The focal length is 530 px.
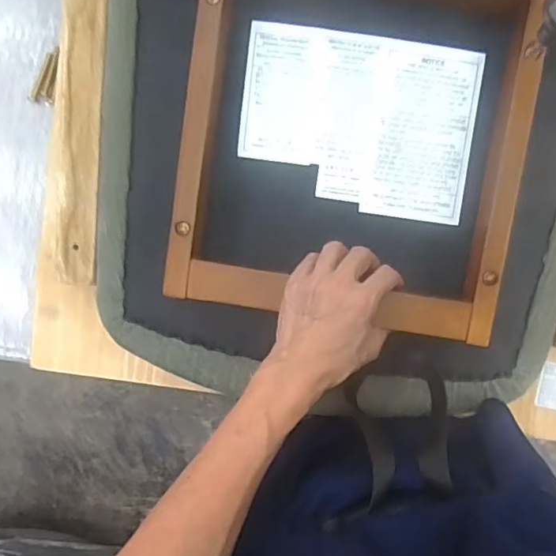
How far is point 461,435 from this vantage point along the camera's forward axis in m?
0.424

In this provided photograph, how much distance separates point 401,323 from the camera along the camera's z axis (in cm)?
46.1

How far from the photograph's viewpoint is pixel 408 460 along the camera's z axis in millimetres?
410

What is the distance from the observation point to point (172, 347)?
0.521 meters

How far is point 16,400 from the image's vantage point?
1.371 meters

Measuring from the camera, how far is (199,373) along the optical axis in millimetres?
513

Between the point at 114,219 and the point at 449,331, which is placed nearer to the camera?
the point at 449,331

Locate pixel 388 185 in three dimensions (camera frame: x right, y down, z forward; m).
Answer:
(0.104, -0.084, 0.495)

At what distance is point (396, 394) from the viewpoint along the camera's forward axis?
498mm

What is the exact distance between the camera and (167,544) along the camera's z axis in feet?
1.099

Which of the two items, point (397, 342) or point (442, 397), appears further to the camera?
point (397, 342)

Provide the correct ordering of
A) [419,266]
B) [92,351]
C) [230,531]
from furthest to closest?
1. [92,351]
2. [419,266]
3. [230,531]

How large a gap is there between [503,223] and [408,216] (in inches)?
3.44

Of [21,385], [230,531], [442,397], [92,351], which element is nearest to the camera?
[230,531]

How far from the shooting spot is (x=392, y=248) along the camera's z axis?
501 mm

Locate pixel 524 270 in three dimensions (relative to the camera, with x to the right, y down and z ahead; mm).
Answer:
(241, -7, 500)

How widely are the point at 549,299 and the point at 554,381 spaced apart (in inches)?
3.91

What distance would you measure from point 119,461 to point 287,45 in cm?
119.1

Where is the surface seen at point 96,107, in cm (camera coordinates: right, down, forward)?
(-16.6, -15.7, 52.5)

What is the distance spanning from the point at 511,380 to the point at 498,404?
3.3 centimetres

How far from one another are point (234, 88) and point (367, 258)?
199 millimetres

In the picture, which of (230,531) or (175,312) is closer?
(230,531)

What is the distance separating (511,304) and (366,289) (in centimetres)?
17.1
